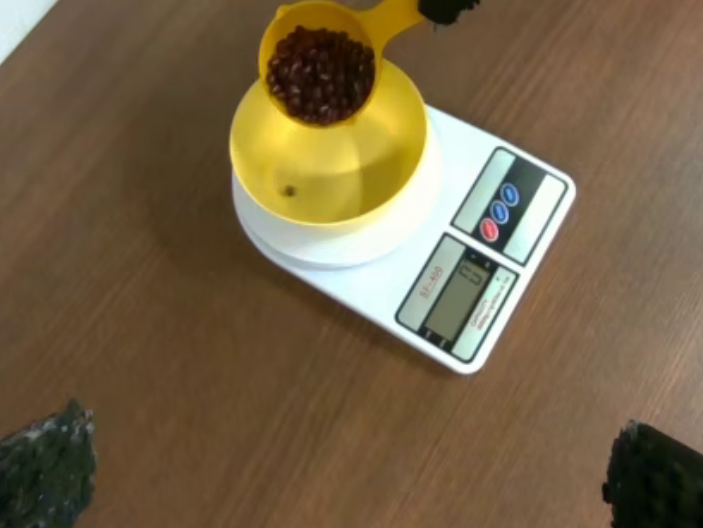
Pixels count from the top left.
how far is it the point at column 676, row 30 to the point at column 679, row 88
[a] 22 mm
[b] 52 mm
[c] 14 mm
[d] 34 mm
[b]
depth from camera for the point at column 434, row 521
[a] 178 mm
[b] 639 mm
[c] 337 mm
[c]
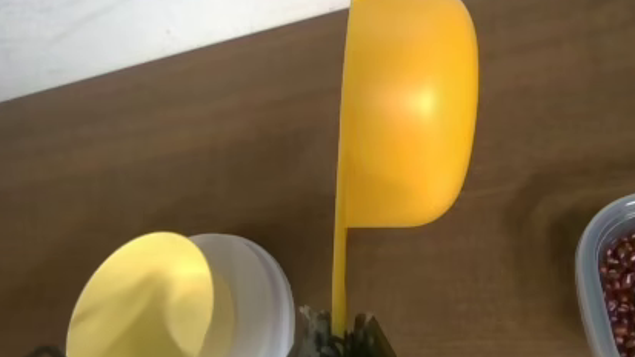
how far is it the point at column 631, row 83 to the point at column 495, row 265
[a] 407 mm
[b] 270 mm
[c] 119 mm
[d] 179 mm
[d]
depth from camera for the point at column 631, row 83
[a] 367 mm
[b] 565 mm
[a]
